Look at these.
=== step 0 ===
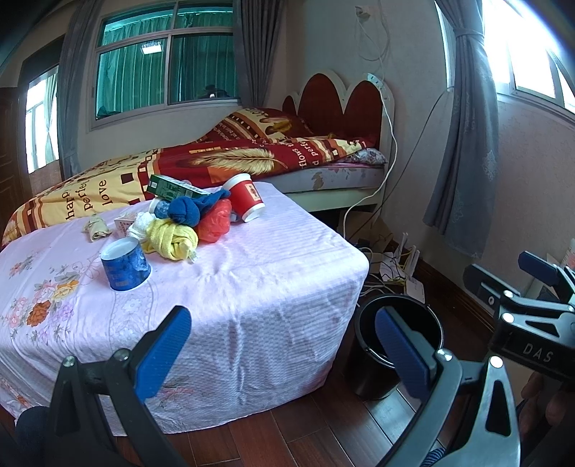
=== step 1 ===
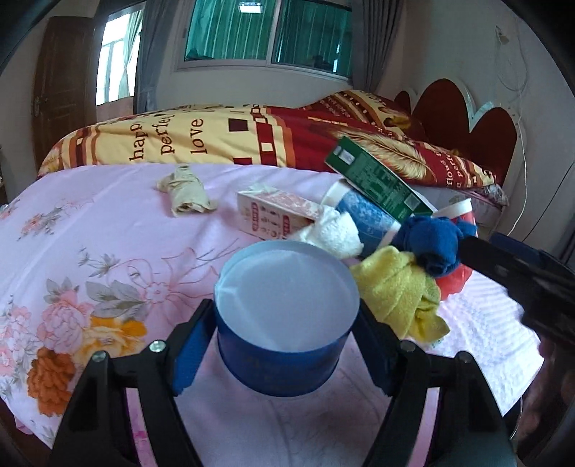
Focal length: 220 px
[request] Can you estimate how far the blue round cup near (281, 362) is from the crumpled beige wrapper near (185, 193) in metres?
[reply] 0.250
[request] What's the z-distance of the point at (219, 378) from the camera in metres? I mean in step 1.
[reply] 0.120
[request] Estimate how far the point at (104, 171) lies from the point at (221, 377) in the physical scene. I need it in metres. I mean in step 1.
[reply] 0.532
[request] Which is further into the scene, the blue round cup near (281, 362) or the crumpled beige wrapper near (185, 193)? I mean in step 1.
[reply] crumpled beige wrapper
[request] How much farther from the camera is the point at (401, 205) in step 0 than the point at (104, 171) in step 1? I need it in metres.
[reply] 0.656
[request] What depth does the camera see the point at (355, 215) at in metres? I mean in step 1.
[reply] 0.214
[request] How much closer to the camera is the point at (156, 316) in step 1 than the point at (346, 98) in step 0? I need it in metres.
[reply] 0.978
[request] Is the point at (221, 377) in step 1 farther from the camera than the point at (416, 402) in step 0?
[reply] No.
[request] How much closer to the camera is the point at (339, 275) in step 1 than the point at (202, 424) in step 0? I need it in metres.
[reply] 0.271
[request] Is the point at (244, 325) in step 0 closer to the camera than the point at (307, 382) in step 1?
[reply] No.
